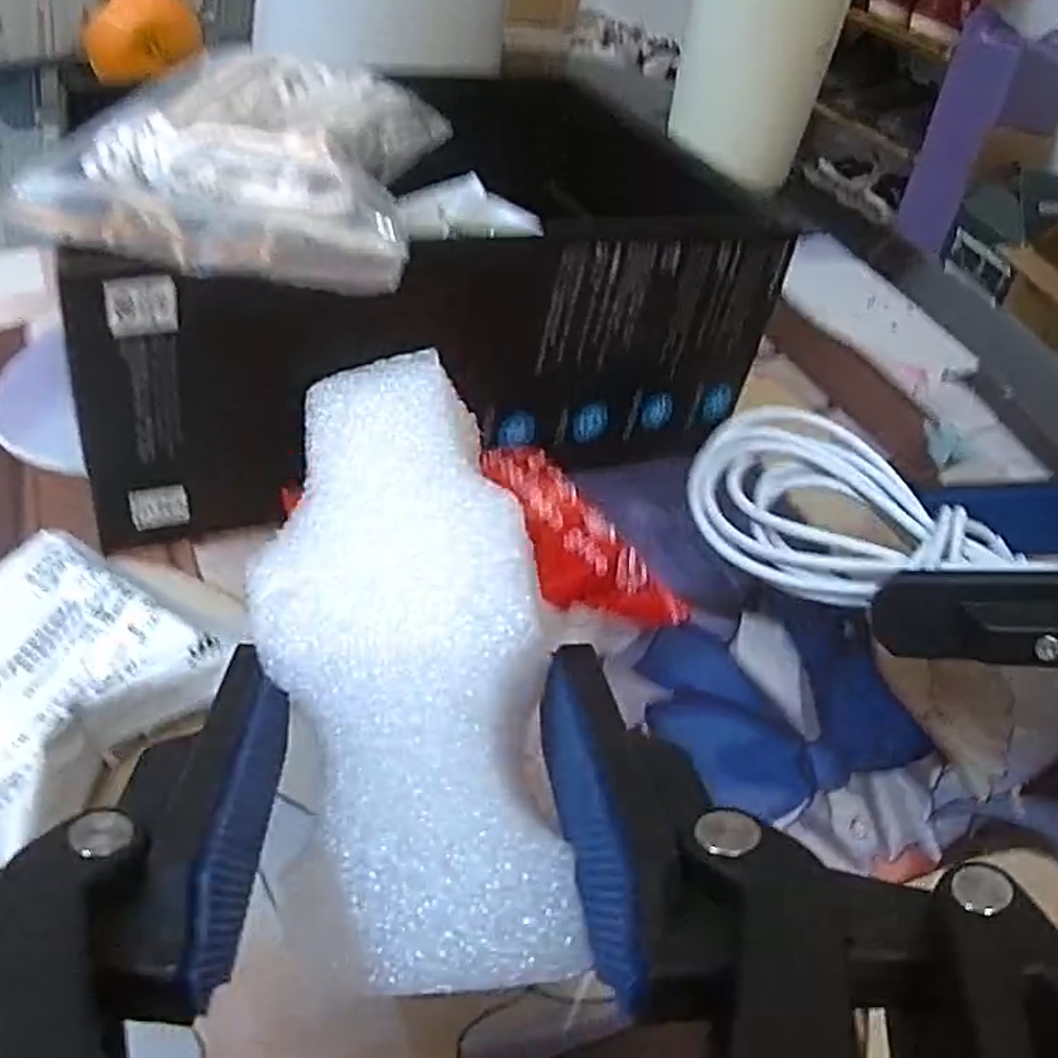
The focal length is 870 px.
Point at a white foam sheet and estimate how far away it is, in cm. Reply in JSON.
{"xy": [395, 604], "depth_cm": 11.1}
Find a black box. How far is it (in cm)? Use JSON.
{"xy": [607, 337], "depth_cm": 20.1}
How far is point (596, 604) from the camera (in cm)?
17.4
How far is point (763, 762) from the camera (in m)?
0.165
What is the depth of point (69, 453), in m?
0.213
